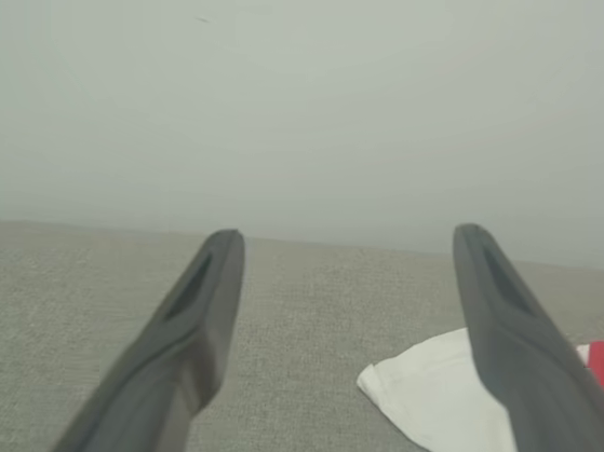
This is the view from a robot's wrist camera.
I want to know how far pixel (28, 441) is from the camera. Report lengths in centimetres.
Around 27.5 centimeters

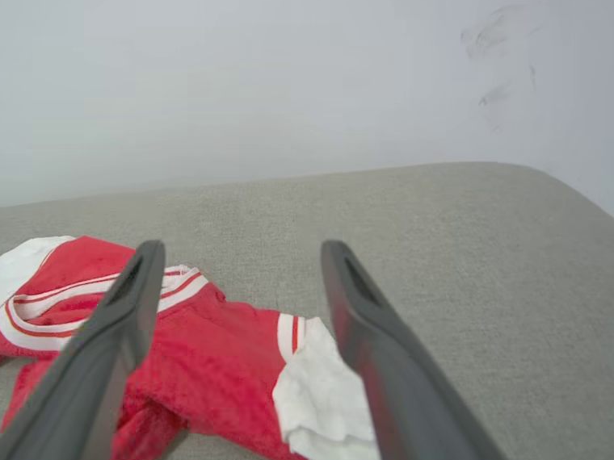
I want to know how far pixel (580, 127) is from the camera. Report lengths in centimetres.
Around 70.4 centimeters

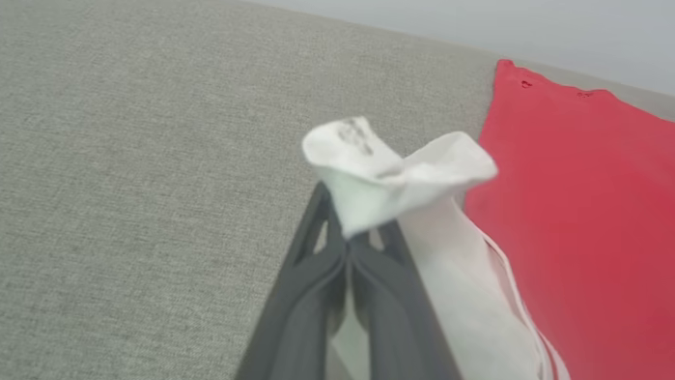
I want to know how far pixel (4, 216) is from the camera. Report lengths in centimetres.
Around 24.4 centimeters

